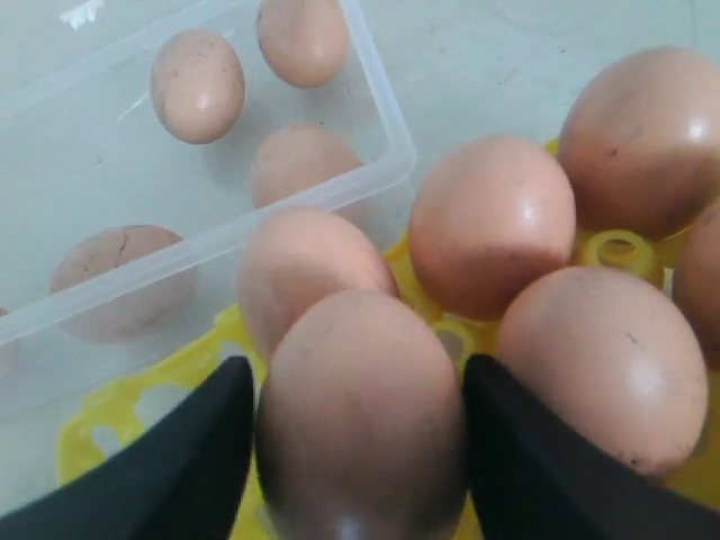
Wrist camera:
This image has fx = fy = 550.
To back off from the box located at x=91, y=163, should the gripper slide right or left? Right.
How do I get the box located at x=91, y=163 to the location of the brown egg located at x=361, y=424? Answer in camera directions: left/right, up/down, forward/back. Right 15.0 cm, down 7.5 cm, back 22.6 cm.
